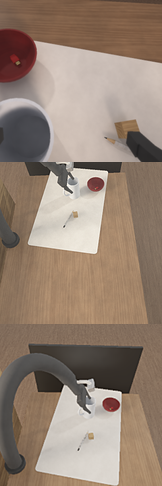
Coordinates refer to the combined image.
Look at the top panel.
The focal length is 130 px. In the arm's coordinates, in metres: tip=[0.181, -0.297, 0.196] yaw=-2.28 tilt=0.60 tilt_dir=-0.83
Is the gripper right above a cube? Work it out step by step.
Cube: pixel (125, 127)
Where the gripper would land if lowered straight down: (58, 134)
Gap right in the image ≈ 0.103 m
Gap up in the image ≈ 0.013 m
Image right, in the arm's axes = (cos(yaw), sin(yaw)) = (cos(-2.28), sin(-2.28)) = (-0.651, -0.759)
Image up, in the arm's axes = (-sin(yaw), cos(yaw)) = (0.759, -0.651)
Move = gap right × image right + gap up × image up = 0.103 × (-0.651, -0.759) + 0.013 × (0.759, -0.651) = (-0.057, -0.087) m
Target = tip + move = (0.181, -0.297) + (-0.057, -0.087) = (0.124, -0.384) m
Distance to move = √((-0.057)² + (-0.087)²) = 0.104 m
Lined up (within 0.02 m)? 0.104 ≥ 0.02, so no
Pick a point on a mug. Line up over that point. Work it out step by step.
Mug: pixel (18, 132)
Where the gripper would land if lowered straight down: (58, 134)
Gap right in the image ≈ -0.063 m
Gap up in the image ≈ 0.001 m
Image right, in the arm's axes = (cos(yaw), sin(yaw)) = (cos(-2.28), sin(-2.28)) = (-0.651, -0.759)
Image up, in the arm's axes = (-sin(yaw), cos(yaw)) = (0.759, -0.651)
Move = gap right × image right + gap up × image up = -0.063 × (-0.651, -0.759) + 0.001 × (0.759, -0.651) = (0.042, 0.047) m
Target = tip + move = (0.181, -0.297) + (0.042, 0.047) = (0.223, -0.250) m
Distance to move = √(0.042² + 0.047²) = 0.063 m
Lined up already (within 0.02 m)? 0.063 ≥ 0.02, so no
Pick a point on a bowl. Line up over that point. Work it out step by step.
Bowl: pixel (0, 53)
Where the gripper would land if lowered straight down: (58, 134)
Gap right in the image ≈ -0.120 m
Gap up in the image ≈ 0.144 m
Image right, in the arm's axes = (cos(yaw), sin(yaw)) = (cos(-2.28), sin(-2.28)) = (-0.651, -0.759)
Image up, in the arm's axes = (-sin(yaw), cos(yaw)) = (0.759, -0.651)
Move = gap right × image right + gap up × image up = -0.120 × (-0.651, -0.759) + 0.144 × (0.759, -0.651) = (0.187, -0.003) m
Target = tip + move = (0.181, -0.297) + (0.187, -0.003) = (0.368, -0.300) m
Distance to move = √(0.187² + (-0.003)²) = 0.187 m
Lined up already (within 0.02 m)? 0.187 ≥ 0.02, so no
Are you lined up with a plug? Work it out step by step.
Plug: pixel (15, 59)
Where the gripper would land if lowered straight down: (58, 134)
Gap right in the image ≈ -0.087 m
Gap up in the image ≈ 0.129 m
Image right, in the arm's axes = (cos(yaw), sin(yaw)) = (cos(-2.28), sin(-2.28)) = (-0.651, -0.759)
Image up, in the arm's axes = (-sin(yaw), cos(yaw)) = (0.759, -0.651)
Move = gap right × image right + gap up × image up = -0.087 × (-0.651, -0.759) + 0.129 × (0.759, -0.651) = (0.155, -0.018) m
Target = tip + move = (0.181, -0.297) + (0.155, -0.018) = (0.336, -0.315) m
Distance to move = √(0.155² + (-0.018)²) = 0.156 m
Lined up (within 0.02 m)? 0.156 ≥ 0.02, so no
